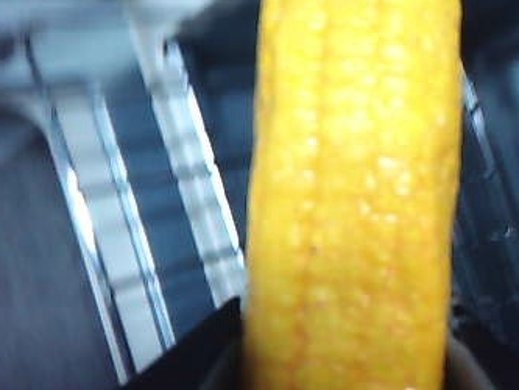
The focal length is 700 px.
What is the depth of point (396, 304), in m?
0.100
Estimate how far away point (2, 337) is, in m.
0.209
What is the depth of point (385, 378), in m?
0.099
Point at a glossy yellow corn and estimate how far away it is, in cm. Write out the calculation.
Pixel: (357, 89)
Endpoints: (249, 190), (453, 205)
Size in the image = √((453 - 249)² + (205 - 190)²) = 205 px
Real size ≈ 3.1 cm
Depth = focal length · real size / size in the image = 700 · 3.1 / 205 = 10.6 cm
